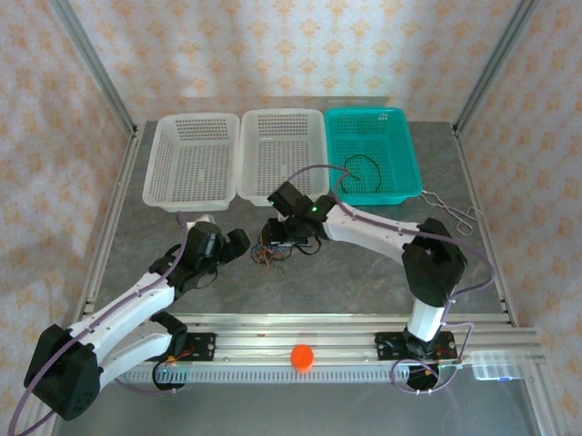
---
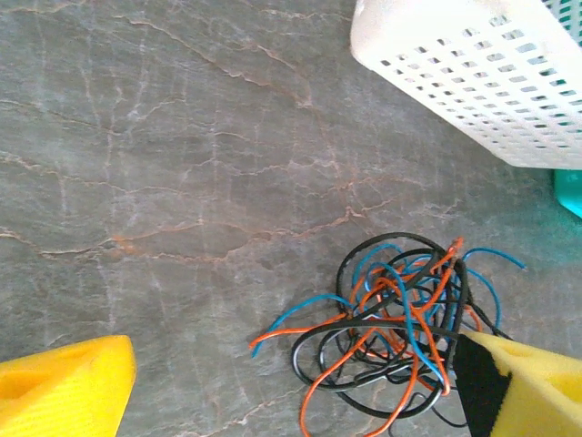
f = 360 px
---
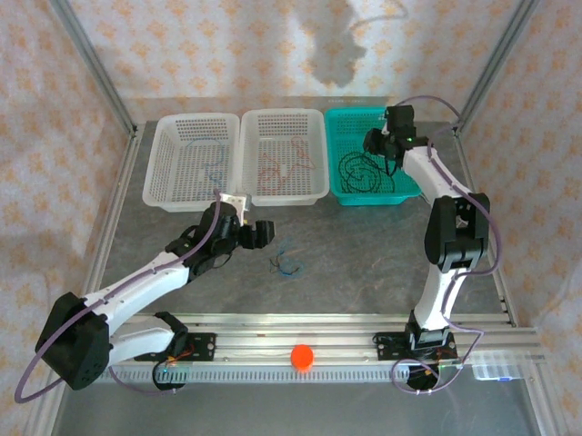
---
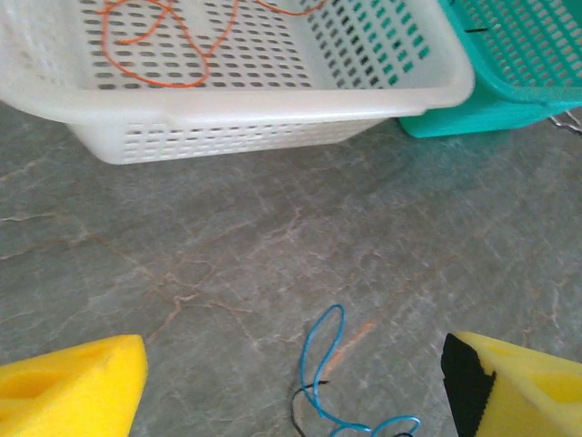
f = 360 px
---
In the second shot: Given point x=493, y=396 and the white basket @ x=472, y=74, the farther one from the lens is the white basket @ x=472, y=74.
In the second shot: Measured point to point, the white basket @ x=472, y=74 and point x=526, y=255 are 198 millimetres apart.
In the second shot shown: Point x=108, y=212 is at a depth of 145 millimetres.
